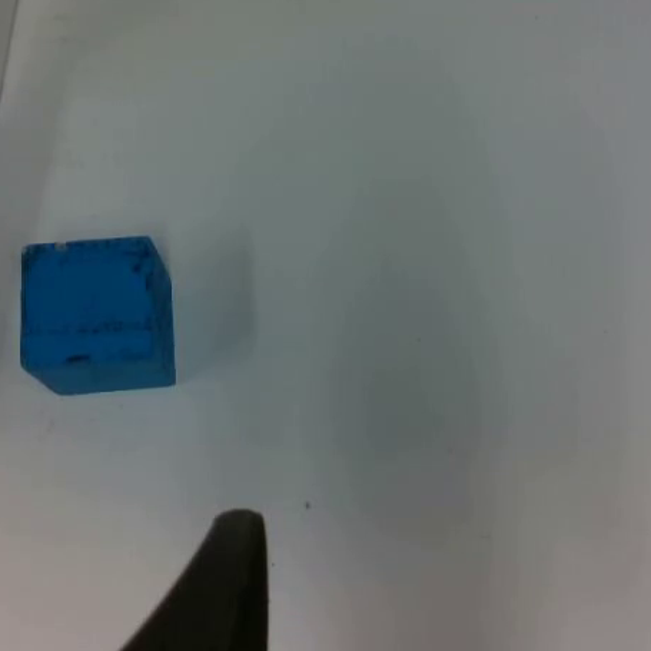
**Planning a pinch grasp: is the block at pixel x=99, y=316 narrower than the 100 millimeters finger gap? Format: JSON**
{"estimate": true}

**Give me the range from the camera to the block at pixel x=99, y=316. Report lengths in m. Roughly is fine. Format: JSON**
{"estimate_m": 0.33}

